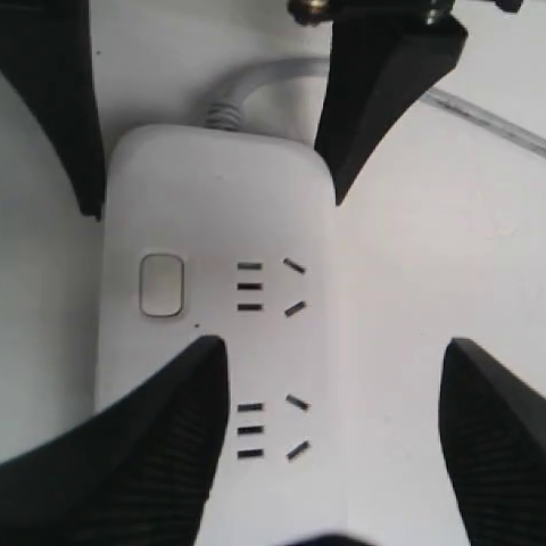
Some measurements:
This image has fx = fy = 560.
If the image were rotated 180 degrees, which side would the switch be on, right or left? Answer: right
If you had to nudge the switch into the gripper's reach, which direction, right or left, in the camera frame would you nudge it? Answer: right
